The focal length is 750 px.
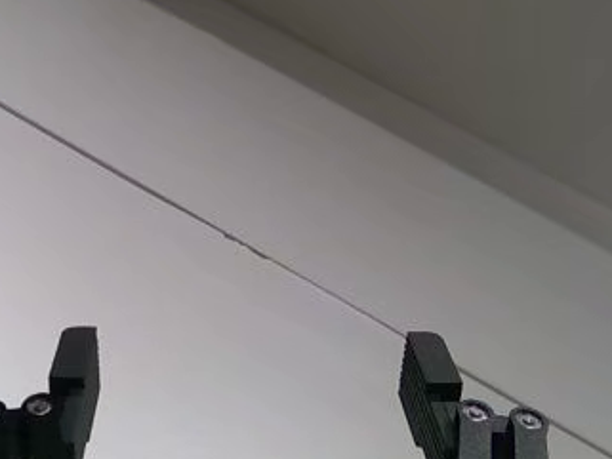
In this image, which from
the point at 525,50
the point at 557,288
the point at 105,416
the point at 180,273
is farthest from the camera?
the point at 525,50

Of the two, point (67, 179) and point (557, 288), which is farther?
point (557, 288)

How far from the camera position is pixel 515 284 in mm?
676

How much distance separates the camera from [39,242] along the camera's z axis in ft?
1.229

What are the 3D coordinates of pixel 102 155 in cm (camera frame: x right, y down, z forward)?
(-13.3, -4.8, 47.5)

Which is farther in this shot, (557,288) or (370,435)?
(557,288)

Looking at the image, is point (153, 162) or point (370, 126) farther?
point (370, 126)

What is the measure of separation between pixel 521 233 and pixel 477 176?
0.343ft

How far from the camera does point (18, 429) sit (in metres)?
0.149

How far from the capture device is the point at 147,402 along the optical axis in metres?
0.338

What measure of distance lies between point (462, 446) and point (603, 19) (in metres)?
0.871

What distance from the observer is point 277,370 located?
407mm

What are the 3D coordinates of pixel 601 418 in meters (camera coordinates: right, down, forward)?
(0.204, 0.130, 0.567)

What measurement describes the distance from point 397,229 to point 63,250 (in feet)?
1.065

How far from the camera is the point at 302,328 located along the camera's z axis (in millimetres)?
450

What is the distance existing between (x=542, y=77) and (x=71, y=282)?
743mm

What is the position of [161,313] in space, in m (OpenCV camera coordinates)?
(-0.075, 0.043, 0.389)

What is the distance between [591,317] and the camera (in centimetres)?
70.5

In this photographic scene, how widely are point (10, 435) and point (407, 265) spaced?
46.6 cm

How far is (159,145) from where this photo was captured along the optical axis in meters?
0.529

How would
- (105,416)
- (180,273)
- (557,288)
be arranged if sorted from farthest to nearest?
(557,288) → (180,273) → (105,416)

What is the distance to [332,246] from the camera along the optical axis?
55.5cm

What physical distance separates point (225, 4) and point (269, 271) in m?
0.549
